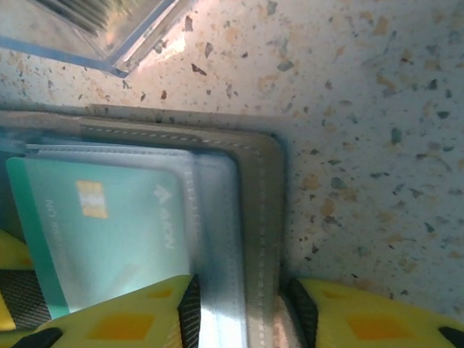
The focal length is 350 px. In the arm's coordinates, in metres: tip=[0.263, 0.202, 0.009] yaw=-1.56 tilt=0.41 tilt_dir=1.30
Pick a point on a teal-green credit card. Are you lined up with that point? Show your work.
Teal-green credit card: at (103, 226)
Where the gripper would land: (247, 292)
Offset right in the picture ≈ -0.039 m
Offset up in the picture ≈ 0.016 m
Picture right, in the arm's axes = (cos(yaw), sin(yaw)) = (cos(-1.56), sin(-1.56)) = (0.011, -1.000)
Picture up, in the arm's axes = (-sin(yaw), cos(yaw)) = (1.000, 0.011)
Move = offset right × picture right + offset up × picture up = -0.039 × (0.011, -1.000) + 0.016 × (1.000, 0.011) = (0.016, 0.039) m
Target = tip + move = (0.263, 0.202) + (0.016, 0.039) = (0.279, 0.241) m
Length of the move = √(0.016² + 0.039²) = 0.042 m
Lined up (within 0.02 m)? 0.042 ≥ 0.02, so no
